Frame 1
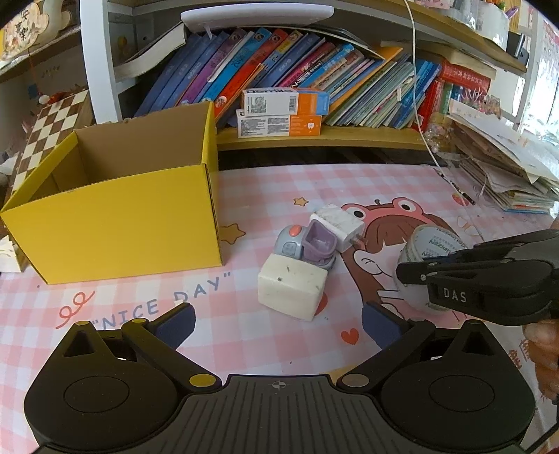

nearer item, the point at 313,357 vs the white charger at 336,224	point at 313,357
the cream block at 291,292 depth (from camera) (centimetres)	20.7
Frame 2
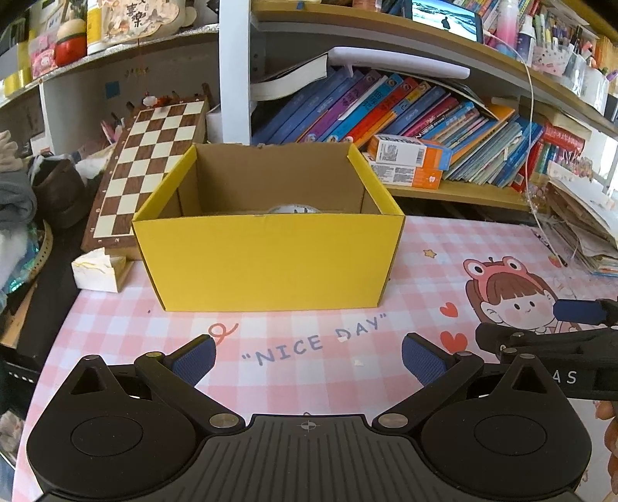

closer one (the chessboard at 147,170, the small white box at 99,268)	small white box
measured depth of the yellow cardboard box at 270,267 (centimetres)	26.0
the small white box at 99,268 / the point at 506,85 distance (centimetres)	93.4
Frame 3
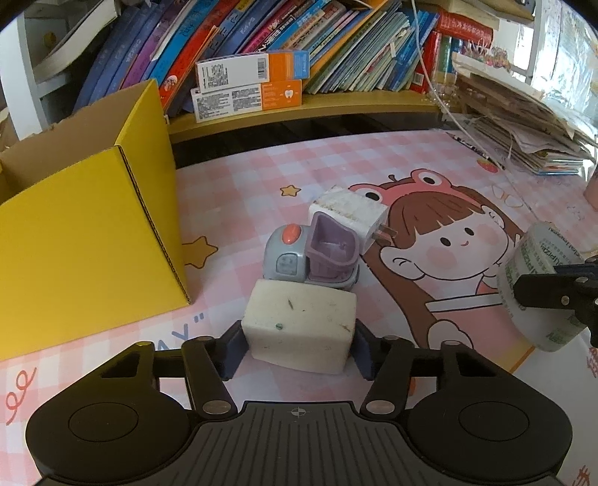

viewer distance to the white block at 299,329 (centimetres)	12.1
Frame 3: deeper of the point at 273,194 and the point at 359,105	point at 359,105
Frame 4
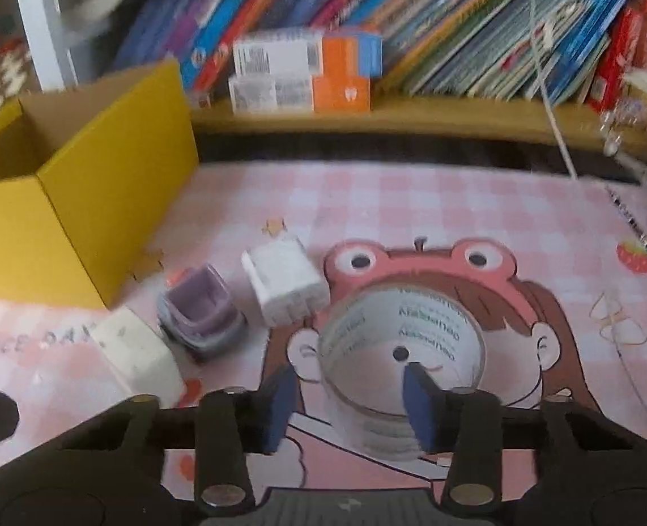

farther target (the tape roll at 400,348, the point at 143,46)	point at 143,46
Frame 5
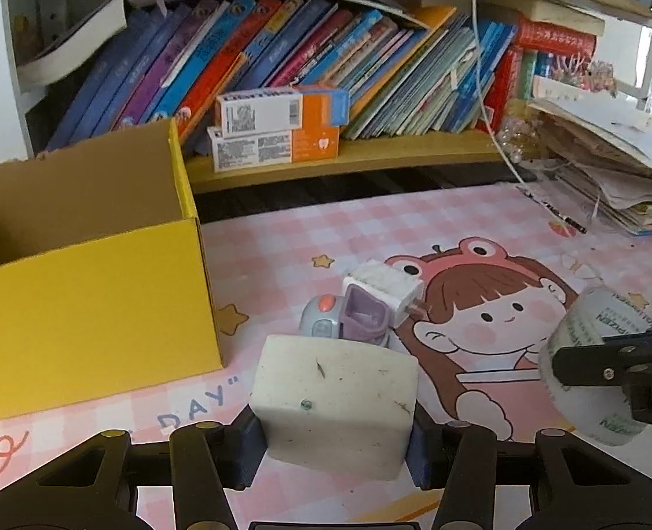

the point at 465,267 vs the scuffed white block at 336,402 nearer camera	scuffed white block at 336,402
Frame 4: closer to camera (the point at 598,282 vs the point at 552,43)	point at 598,282
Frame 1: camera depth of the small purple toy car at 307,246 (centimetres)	23.5
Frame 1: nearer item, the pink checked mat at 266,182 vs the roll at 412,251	roll
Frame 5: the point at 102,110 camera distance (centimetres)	42.2
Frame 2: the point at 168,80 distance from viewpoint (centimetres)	52.6
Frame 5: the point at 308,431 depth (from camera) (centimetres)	12.0
